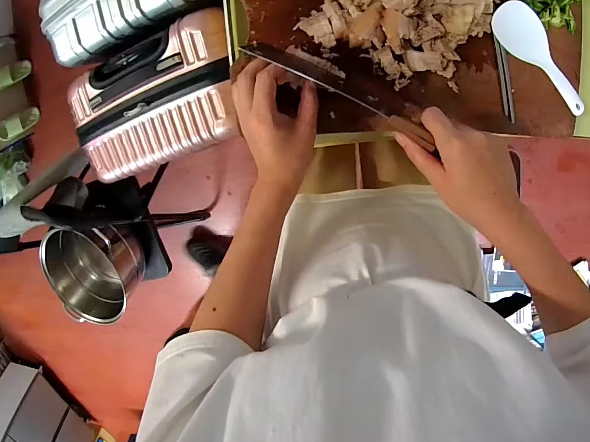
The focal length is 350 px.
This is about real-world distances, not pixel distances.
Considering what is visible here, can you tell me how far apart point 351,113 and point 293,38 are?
0.375ft

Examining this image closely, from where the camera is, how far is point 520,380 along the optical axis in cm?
17.9

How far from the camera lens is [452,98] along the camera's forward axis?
0.372 meters

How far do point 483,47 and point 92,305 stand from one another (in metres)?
1.166

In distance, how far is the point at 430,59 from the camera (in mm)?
337

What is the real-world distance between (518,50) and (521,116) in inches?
3.48

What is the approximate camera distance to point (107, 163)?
65.3 centimetres

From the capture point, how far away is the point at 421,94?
37.6 centimetres

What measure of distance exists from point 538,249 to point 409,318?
0.137 meters

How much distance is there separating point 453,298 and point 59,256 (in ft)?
3.791

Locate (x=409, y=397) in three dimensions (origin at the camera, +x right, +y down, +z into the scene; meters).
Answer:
(0.070, 0.110, 0.191)

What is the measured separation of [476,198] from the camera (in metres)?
0.269

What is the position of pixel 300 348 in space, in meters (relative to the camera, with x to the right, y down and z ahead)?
(0.003, 0.091, 0.239)

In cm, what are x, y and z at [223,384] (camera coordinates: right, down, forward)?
(-6.1, 12.9, 25.6)

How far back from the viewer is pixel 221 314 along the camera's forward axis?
0.320m

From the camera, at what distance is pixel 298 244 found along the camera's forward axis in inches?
17.17

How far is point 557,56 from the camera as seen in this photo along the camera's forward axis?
312mm

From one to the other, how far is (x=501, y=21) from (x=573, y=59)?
120 millimetres
